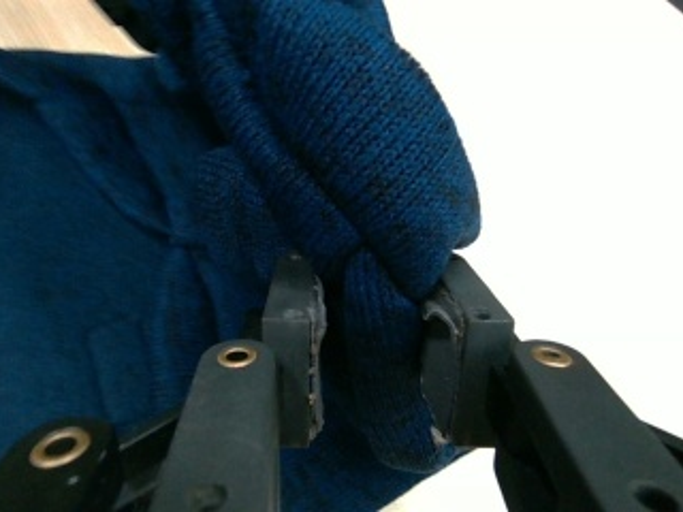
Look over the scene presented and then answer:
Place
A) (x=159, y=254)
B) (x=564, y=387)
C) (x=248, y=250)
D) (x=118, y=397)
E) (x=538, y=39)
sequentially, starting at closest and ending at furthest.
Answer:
(x=564, y=387), (x=248, y=250), (x=118, y=397), (x=159, y=254), (x=538, y=39)

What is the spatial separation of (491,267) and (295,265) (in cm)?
14.3

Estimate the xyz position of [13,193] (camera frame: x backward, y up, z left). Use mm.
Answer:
(-196, 27, 143)

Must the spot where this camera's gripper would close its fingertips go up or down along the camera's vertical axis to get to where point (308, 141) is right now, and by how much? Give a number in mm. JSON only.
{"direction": "up", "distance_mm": 30}

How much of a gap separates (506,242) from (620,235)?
0.071 meters

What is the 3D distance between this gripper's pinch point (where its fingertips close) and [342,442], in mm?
51

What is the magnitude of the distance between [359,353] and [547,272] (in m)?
0.160

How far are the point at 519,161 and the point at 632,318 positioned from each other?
0.317ft

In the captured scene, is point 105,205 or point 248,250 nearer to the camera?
point 248,250

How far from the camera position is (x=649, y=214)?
26.1cm

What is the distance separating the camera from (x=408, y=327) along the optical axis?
93 millimetres

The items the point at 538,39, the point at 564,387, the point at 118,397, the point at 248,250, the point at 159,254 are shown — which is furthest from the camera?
the point at 538,39

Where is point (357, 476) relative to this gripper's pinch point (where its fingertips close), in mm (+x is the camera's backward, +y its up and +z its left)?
(-24, -57, 1)

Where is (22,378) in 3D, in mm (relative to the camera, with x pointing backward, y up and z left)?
(-163, -45, 116)

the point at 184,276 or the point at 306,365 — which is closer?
the point at 306,365

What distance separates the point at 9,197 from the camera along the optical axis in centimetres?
19.4

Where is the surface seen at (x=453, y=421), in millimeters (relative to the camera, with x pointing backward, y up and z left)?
(-82, -29, -20)

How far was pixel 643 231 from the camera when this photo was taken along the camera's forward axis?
25.4 cm

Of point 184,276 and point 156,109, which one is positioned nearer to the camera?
point 184,276

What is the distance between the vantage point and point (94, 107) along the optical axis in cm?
22.0

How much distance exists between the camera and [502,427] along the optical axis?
0.250ft

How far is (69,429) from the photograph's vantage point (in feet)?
0.198

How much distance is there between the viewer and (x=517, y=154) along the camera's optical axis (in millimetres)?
256

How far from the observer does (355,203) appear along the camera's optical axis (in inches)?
3.43

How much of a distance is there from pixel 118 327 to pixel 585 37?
349 mm

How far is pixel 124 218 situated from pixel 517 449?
184 mm

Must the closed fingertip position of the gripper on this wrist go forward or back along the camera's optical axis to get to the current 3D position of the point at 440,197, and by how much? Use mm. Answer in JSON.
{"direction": "back", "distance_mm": 27}
